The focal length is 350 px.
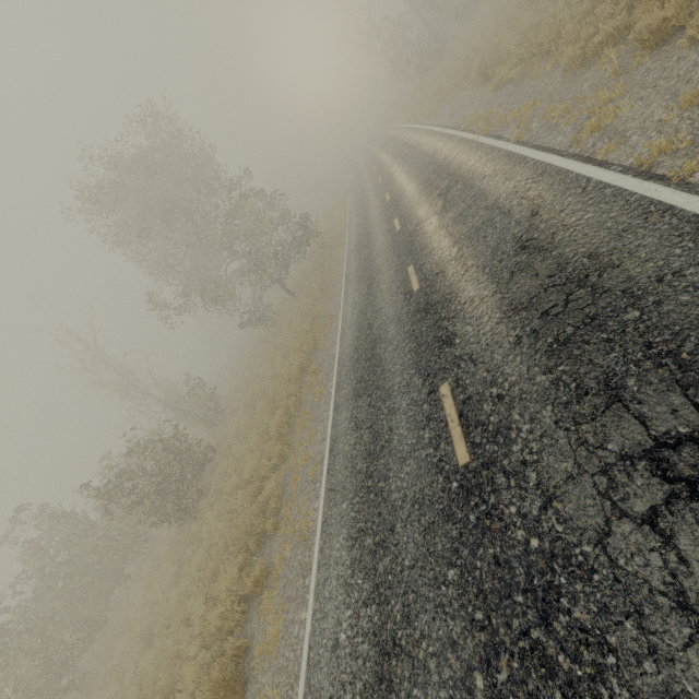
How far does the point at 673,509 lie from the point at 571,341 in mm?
2003

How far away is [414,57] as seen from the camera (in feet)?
94.7

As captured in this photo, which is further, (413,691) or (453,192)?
(453,192)

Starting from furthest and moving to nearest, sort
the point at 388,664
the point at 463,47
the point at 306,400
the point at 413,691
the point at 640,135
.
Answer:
the point at 463,47 → the point at 306,400 → the point at 640,135 → the point at 388,664 → the point at 413,691

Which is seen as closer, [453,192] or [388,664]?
[388,664]

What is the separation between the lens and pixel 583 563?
288 cm

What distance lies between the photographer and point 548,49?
10.1 metres

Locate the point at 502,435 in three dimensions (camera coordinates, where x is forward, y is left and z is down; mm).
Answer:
(4191, -1840, 1028)

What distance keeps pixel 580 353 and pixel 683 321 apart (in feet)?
2.96

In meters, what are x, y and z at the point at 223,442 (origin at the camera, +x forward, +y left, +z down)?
(19.53, 7.05, 5.22)

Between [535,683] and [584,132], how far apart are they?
27.2ft

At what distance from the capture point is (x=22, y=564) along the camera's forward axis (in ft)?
59.4

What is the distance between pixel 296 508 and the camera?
8188mm

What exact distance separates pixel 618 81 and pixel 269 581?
482 inches

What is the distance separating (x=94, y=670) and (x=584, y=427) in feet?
77.4

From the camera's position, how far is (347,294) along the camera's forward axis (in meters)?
14.1

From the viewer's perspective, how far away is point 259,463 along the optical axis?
36.8 ft

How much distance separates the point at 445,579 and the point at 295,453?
6963 millimetres

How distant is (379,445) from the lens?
6.32 metres

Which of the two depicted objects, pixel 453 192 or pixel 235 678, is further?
pixel 453 192

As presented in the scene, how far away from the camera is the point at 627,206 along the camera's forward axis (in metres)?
4.60

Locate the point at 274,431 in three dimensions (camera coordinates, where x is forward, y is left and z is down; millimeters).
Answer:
(11648, 2493, 2748)

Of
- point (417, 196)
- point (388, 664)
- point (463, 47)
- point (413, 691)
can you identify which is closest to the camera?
point (413, 691)
